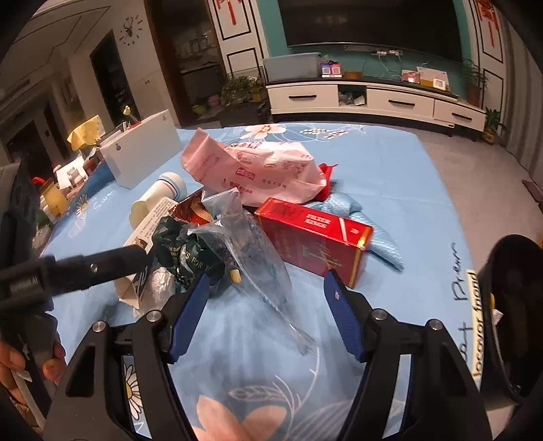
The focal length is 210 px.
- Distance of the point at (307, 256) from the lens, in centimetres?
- It's roughly 16.4 cm from the lens.
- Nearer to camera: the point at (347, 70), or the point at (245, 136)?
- That's the point at (245, 136).
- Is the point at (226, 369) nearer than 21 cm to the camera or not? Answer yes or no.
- Yes
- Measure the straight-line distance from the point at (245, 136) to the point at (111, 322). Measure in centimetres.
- The distance is about 43.6 cm.
